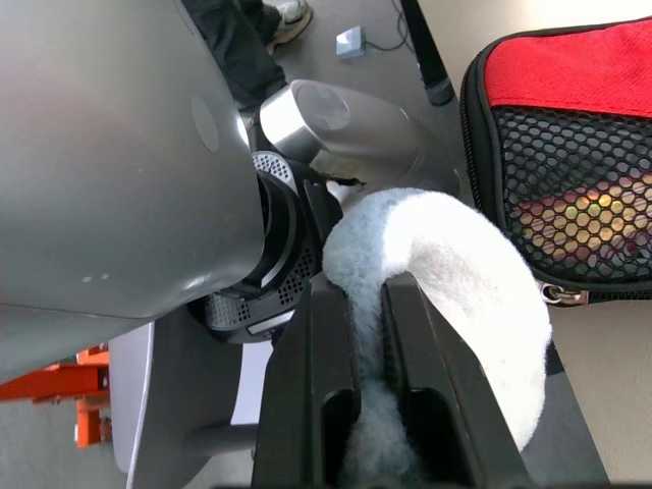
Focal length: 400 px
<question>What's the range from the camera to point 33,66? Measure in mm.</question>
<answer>80 mm</answer>
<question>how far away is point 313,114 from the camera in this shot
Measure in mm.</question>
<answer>331 mm</answer>
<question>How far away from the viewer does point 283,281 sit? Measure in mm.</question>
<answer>254 mm</answer>
